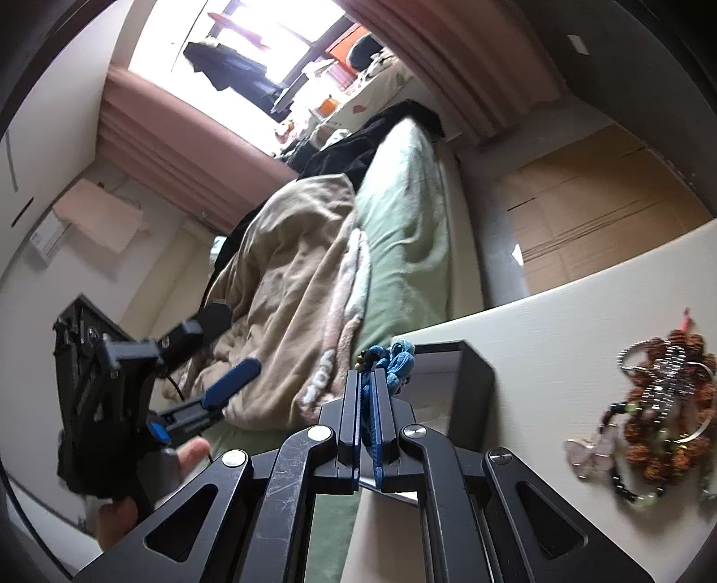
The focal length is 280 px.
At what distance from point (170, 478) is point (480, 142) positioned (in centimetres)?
168.7

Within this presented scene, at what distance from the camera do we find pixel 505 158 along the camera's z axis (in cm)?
101.5

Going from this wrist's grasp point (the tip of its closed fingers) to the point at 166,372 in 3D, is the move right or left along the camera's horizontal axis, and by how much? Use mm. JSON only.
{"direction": "left", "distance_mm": 100}

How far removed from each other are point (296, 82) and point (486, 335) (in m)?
1.76

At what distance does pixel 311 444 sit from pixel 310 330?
0.34m

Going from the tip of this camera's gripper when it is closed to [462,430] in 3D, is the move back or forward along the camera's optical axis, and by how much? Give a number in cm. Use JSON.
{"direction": "forward", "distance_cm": 2.9}

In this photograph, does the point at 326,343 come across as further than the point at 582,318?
Yes

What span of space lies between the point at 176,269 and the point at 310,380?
2.19 metres

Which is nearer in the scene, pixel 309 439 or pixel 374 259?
pixel 309 439

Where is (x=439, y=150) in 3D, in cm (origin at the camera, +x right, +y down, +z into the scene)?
(30.6, -62.5, 93.7)

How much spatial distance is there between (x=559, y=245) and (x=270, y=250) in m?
0.79

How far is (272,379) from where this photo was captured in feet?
1.23

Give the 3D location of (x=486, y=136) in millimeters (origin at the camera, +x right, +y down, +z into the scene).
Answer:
(635, -879, 1107)

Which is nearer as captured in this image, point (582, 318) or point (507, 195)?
point (582, 318)

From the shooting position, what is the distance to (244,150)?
1445 mm

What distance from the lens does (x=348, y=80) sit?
1611 millimetres

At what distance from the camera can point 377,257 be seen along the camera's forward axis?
470 millimetres

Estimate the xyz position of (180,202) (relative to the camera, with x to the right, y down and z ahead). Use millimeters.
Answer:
(-1508, -881, 1810)

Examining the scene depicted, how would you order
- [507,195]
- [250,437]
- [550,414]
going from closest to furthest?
[550,414], [250,437], [507,195]

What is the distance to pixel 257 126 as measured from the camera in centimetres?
176.4

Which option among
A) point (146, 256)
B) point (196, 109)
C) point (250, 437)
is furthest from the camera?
point (146, 256)

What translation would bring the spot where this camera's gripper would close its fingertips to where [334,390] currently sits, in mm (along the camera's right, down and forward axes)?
(-35, 65, 201)

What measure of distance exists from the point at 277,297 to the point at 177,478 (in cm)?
39.8

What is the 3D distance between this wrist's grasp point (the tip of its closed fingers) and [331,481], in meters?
0.06

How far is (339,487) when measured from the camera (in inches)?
2.69

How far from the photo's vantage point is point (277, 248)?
0.57m

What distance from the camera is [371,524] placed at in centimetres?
19.7
